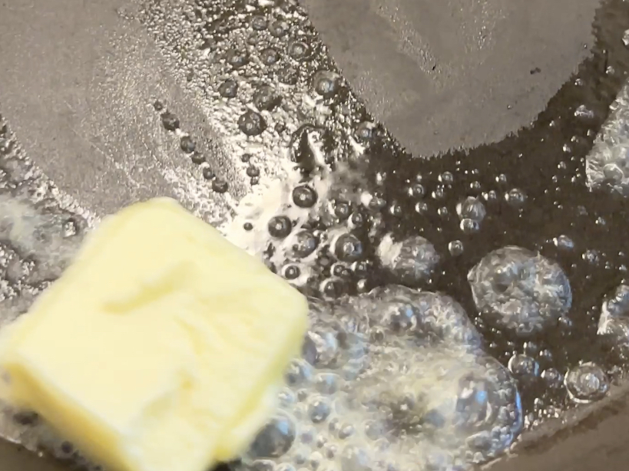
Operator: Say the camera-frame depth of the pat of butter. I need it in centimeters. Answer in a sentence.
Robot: I'd estimate 18.6 centimeters.
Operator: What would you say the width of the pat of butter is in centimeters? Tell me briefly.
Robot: Roughly 3.3 centimeters.
